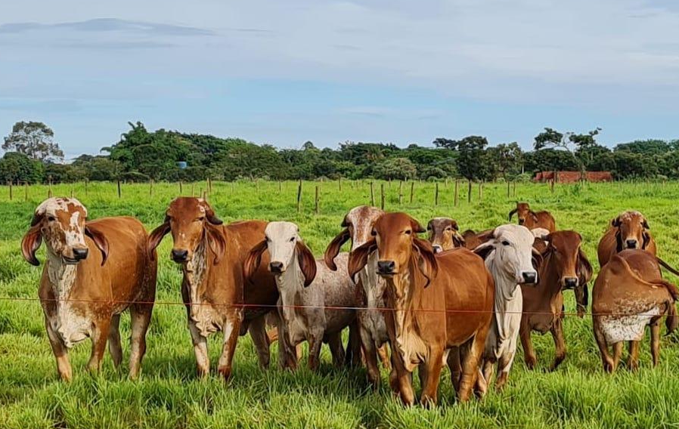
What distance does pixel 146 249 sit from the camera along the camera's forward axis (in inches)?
290

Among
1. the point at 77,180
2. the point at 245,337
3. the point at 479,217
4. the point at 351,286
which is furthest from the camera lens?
the point at 77,180

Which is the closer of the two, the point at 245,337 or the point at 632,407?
the point at 632,407

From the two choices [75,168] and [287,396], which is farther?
[75,168]

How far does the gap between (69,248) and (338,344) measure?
2729mm

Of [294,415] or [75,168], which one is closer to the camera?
[294,415]

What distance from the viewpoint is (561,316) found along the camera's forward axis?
7.78m

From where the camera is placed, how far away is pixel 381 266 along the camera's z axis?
526 cm

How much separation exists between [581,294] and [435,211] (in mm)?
14476

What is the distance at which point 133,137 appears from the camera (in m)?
74.2

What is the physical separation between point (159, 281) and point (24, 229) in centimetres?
1145

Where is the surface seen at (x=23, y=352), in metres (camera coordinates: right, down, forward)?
(-3.23, 1.41, 8.03)

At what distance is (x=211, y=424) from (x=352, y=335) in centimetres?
221

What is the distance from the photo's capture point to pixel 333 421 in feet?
17.2

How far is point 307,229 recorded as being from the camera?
58.5 feet

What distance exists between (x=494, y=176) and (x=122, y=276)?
5465 centimetres

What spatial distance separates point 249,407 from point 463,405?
5.18 ft

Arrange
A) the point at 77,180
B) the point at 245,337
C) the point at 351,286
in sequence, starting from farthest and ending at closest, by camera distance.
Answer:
the point at 77,180, the point at 245,337, the point at 351,286

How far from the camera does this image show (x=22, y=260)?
1263 cm

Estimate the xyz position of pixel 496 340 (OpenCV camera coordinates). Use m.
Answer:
(1.36, 1.09, 6.66)

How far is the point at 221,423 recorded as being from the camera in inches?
212

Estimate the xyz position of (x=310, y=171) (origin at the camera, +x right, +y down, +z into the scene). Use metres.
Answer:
(-2.57, -3.77, 68.09)

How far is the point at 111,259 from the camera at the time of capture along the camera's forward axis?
705cm
